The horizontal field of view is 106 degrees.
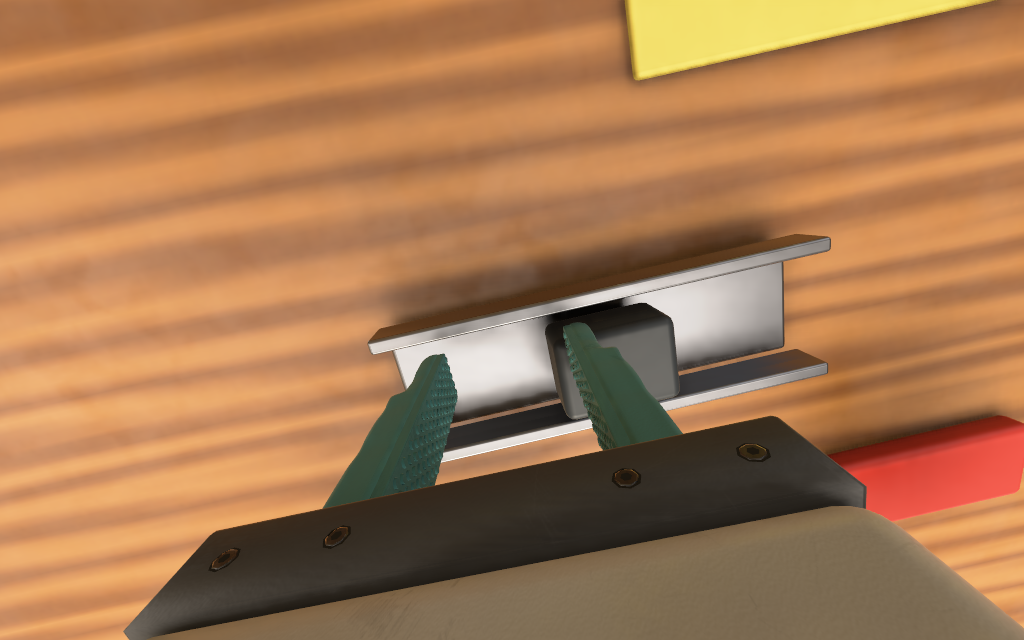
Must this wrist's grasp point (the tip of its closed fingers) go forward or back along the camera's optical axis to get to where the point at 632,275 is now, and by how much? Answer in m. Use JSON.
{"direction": "forward", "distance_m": 0.021}

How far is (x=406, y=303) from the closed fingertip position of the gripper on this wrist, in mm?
85

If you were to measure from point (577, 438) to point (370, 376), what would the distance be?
14.4 centimetres

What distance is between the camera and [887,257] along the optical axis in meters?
0.25

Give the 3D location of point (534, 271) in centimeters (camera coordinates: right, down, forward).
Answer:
(1.4, -2.9, 23.4)

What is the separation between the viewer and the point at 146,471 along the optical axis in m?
0.25

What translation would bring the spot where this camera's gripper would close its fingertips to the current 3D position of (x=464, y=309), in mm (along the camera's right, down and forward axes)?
(-25, -26, 29)

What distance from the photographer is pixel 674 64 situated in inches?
7.91

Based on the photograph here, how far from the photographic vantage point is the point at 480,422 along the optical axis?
233mm

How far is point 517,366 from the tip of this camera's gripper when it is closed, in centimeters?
5.3

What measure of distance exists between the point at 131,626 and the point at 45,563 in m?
0.35

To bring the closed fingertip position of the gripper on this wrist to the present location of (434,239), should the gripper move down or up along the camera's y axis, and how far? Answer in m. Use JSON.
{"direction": "up", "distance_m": 0.067}

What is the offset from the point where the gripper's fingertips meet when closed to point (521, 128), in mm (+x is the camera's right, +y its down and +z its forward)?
(7, -124, 27)

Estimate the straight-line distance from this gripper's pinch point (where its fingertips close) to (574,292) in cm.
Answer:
4.9

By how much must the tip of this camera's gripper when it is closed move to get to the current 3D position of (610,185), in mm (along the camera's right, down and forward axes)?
(58, -97, 38)

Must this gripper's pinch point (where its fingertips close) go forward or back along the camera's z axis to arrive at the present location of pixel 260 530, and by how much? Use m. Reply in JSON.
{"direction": "back", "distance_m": 0.111}

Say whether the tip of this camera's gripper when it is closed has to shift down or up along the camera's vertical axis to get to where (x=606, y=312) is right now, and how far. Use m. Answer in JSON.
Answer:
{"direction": "up", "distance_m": 0.024}

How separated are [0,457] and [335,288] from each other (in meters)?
0.24

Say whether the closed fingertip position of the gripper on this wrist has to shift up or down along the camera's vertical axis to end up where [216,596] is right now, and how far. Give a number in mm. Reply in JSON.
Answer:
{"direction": "down", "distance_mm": 23}

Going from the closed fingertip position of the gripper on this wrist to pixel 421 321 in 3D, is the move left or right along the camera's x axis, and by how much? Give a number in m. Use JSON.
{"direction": "left", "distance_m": 0.047}
